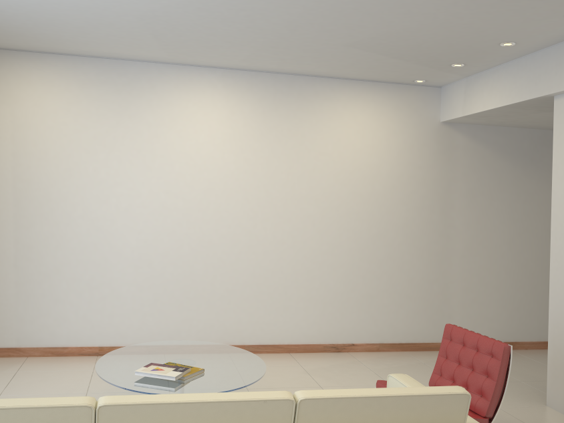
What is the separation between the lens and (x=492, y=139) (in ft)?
24.1

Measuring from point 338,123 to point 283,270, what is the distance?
1.82 metres

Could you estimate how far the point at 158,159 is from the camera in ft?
21.1

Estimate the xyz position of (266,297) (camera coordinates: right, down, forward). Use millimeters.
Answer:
(-179, 965, 6741)

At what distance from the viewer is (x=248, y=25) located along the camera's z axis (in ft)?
16.2

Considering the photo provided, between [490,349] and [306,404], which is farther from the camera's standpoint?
[490,349]

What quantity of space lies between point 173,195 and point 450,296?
11.6 ft

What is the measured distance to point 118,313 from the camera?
6376 mm

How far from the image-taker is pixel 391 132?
7.05 meters

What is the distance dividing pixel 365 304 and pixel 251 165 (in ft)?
6.92

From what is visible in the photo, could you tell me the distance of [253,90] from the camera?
6653mm

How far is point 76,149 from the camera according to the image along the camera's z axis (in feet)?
20.5

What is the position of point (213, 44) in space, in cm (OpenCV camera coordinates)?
(-66, -160, 559)

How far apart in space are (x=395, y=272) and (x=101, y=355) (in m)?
3.46

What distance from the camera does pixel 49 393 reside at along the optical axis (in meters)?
5.09

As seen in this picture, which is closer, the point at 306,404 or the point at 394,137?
the point at 306,404

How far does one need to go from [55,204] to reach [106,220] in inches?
21.5

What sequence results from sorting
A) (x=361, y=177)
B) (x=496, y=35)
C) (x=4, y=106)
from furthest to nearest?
(x=361, y=177), (x=4, y=106), (x=496, y=35)

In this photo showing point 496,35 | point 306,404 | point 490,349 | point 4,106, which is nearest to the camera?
point 306,404

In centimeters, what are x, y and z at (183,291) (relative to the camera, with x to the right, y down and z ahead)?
(-108, 87, 653)

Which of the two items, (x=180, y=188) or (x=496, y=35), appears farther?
(x=180, y=188)

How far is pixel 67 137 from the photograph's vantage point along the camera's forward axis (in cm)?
621

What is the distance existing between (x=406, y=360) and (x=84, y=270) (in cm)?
366
